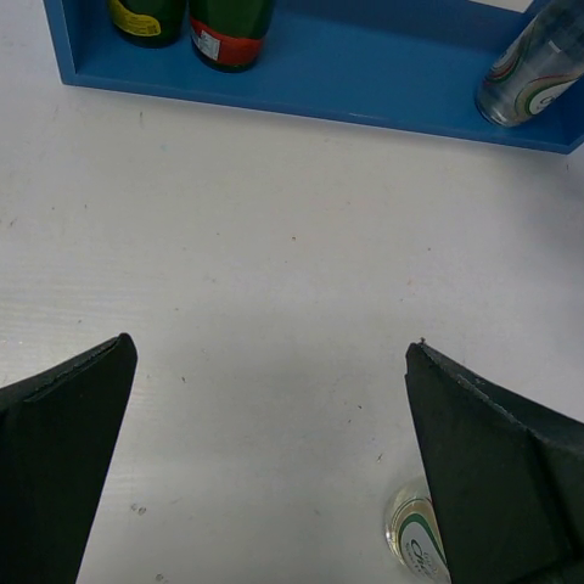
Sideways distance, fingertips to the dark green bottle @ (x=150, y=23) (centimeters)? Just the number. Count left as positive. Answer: +10.8
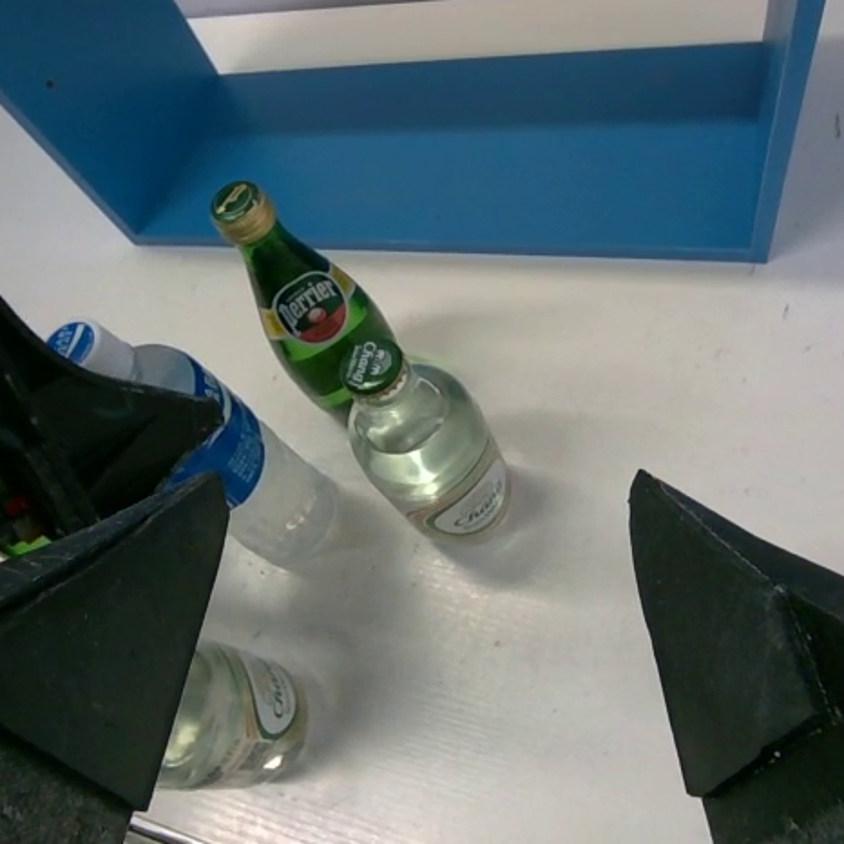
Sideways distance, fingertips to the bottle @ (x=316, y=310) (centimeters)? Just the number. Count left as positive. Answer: +6.6
